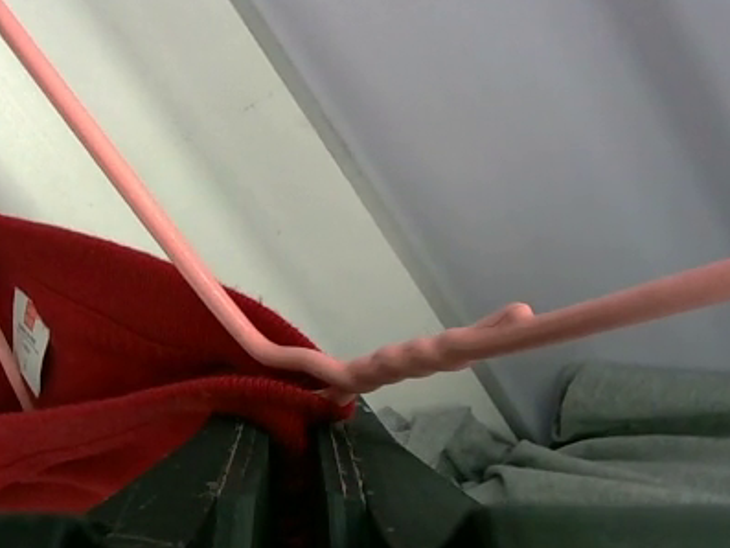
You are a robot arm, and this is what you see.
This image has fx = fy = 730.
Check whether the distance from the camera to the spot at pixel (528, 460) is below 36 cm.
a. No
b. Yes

a.

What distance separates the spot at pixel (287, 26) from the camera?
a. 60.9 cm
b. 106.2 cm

a.

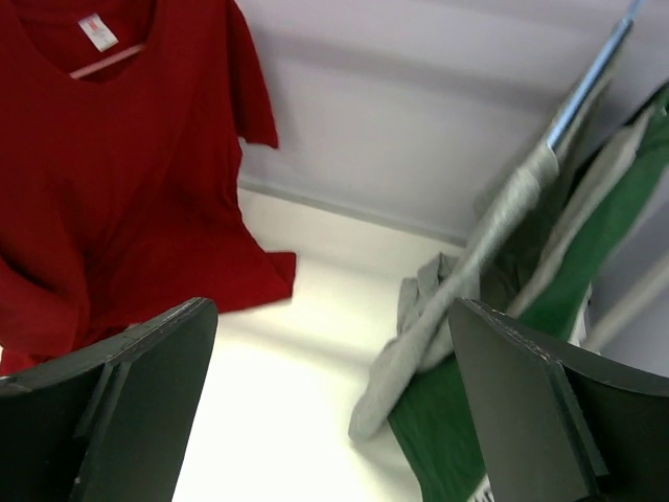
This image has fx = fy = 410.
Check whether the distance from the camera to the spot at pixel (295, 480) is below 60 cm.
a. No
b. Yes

b.

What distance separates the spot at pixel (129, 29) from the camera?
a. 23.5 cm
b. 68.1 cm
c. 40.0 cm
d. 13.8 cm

c.

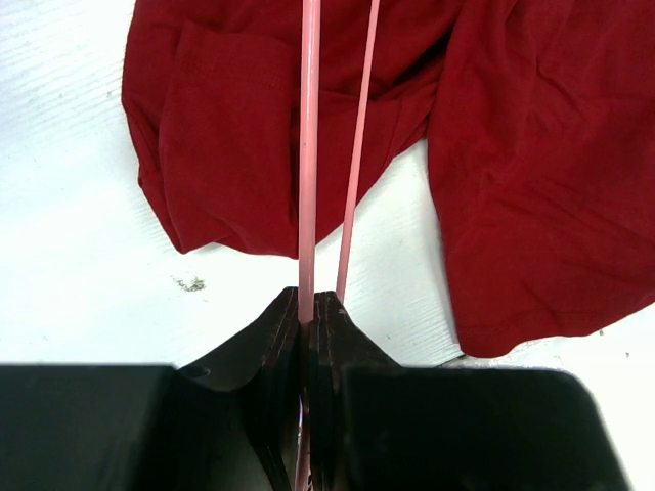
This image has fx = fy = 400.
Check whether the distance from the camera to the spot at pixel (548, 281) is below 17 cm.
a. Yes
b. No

b.

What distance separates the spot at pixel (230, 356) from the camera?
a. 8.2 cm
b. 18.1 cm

a.

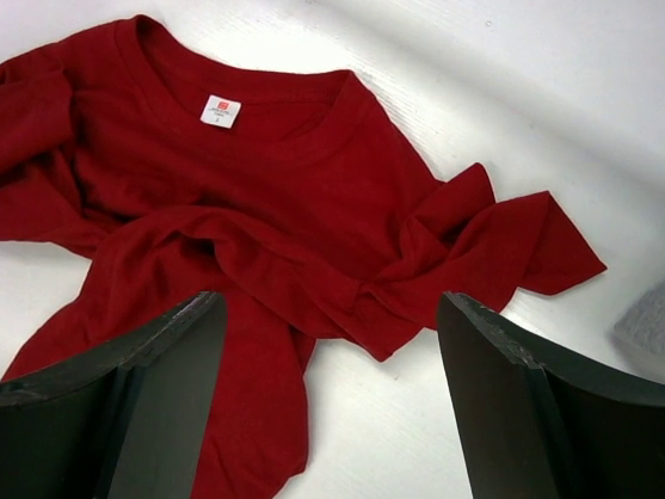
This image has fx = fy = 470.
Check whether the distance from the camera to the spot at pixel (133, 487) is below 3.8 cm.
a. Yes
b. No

b.

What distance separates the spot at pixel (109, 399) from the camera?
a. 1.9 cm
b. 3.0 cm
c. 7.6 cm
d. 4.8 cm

c.

